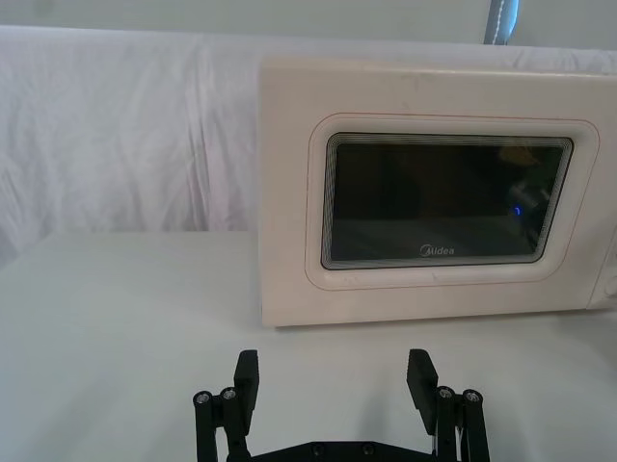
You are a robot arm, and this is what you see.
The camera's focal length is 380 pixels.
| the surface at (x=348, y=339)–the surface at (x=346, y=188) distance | 6.0 in. |
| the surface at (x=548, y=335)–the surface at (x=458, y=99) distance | 10.2 in. |
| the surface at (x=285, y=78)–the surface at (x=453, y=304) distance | 10.6 in. |
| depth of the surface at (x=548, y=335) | 15.2 in. |
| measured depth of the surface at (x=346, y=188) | 12.9 in. |
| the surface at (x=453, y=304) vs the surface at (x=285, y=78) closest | The surface at (x=285, y=78). |
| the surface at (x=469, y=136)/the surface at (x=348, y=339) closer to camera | The surface at (x=469, y=136). |
